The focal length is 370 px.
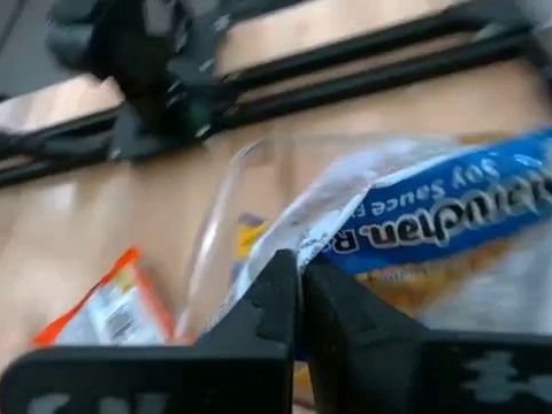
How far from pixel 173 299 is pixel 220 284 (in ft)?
0.153

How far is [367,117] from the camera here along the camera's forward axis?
38.2 centimetres

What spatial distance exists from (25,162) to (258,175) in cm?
33.4

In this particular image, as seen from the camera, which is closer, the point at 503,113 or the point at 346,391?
the point at 346,391

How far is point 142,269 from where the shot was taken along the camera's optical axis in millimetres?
336

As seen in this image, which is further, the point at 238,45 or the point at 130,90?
the point at 238,45

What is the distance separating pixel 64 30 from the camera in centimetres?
30.6

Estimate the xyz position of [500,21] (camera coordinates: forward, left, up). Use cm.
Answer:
(36.9, -21.6, 17.9)

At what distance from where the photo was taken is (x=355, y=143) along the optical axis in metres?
0.369

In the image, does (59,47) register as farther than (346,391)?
Yes

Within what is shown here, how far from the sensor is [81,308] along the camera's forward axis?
1.069 feet

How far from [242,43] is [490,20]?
289mm

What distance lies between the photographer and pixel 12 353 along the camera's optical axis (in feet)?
1.134

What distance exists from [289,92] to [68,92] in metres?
0.375

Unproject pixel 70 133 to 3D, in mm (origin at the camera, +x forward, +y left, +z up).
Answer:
(475, 270, 96)

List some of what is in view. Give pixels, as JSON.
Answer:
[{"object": "clear bin", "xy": [222, 219]}]

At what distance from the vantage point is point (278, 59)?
44.2 cm

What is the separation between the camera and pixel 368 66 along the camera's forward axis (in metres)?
0.411
